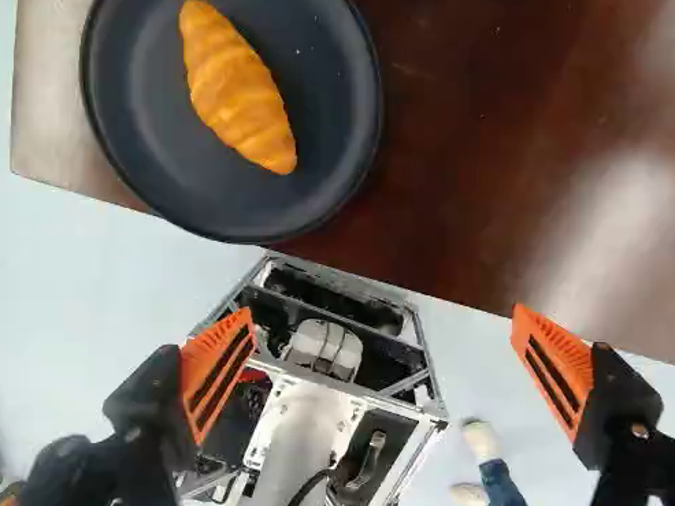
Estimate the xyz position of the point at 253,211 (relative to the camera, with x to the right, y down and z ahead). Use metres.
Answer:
(-0.079, -0.041, 0.331)

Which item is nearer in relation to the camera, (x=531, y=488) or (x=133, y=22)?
(x=133, y=22)

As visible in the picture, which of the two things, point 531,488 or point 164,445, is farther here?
point 531,488

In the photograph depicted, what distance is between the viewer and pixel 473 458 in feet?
4.401

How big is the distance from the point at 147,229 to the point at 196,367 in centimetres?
110.5

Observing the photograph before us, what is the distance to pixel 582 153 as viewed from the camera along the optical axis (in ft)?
0.940

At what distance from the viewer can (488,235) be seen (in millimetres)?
323

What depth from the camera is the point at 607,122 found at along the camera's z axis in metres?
0.275

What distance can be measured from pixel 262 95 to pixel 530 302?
1.113ft

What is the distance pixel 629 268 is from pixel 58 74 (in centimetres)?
59.6

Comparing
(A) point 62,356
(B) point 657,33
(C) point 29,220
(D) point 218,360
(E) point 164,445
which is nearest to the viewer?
(E) point 164,445

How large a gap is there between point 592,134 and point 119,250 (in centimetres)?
127.1

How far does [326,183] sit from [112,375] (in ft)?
4.613

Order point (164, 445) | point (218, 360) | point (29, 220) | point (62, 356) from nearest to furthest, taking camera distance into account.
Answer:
point (164, 445) → point (218, 360) → point (29, 220) → point (62, 356)

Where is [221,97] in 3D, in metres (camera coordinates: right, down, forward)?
(-0.088, -0.120, 0.264)

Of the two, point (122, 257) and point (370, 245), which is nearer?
point (370, 245)

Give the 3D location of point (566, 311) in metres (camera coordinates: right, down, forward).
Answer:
(0.262, 0.067, 0.341)

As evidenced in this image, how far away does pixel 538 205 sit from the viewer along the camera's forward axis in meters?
0.307

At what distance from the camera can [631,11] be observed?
24.4 centimetres

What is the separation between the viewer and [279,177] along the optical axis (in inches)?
12.63

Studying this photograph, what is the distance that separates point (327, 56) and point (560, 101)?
0.216 m

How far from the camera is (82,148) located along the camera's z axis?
0.336 metres

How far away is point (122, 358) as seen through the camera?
1.299 m
